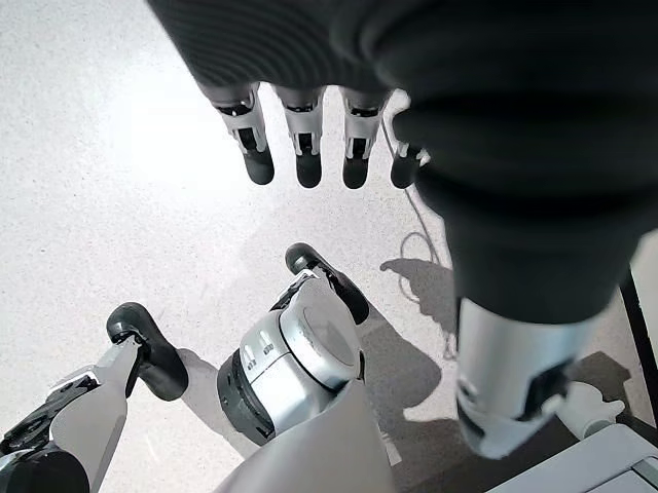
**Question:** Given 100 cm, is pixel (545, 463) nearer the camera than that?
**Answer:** Yes

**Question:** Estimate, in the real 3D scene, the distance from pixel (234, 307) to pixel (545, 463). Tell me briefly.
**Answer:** Measured point to point, pixel (234, 307) and pixel (545, 463) are 62.1 cm apart.

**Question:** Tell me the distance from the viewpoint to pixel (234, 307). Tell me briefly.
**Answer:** Pixel (234, 307) is at a depth of 60.9 cm.

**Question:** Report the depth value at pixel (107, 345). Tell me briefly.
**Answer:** Pixel (107, 345) is at a depth of 61.4 cm.

